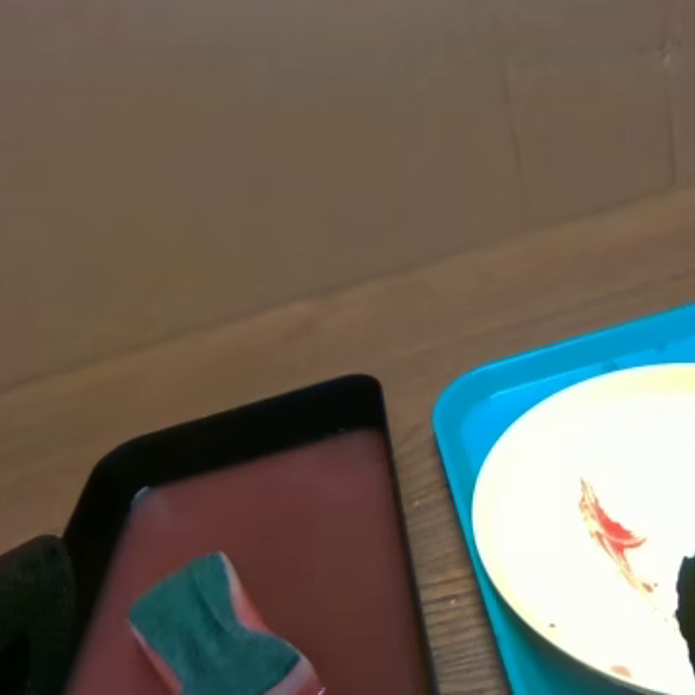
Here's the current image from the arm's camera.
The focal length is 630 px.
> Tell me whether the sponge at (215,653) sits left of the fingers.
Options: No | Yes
Yes
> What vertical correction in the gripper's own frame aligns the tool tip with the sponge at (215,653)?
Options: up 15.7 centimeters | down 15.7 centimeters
down 15.7 centimeters
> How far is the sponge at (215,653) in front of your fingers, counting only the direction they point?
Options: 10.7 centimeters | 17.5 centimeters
10.7 centimeters
